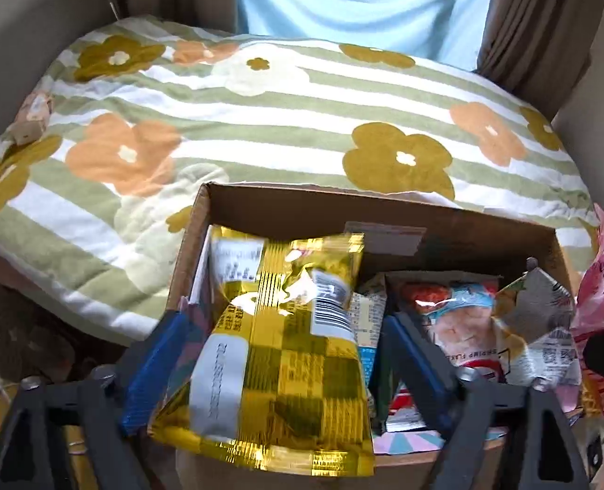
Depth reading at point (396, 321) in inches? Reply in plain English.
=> Somewhere near 4.0 inches.
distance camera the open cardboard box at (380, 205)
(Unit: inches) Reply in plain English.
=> The open cardboard box at (380, 205) sits about 7.8 inches away.
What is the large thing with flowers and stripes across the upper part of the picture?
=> It is a bed with a patterned cover.
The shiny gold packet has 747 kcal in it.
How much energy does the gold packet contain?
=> 747 kcal
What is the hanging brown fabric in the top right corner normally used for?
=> It looks like a curtain, which is normally used to cover a window and block light.
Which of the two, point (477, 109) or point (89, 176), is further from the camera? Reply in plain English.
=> Point (477, 109) is further away.
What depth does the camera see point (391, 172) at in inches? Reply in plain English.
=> Its depth is about 23.0 inches.
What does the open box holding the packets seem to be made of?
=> Brown cardboard
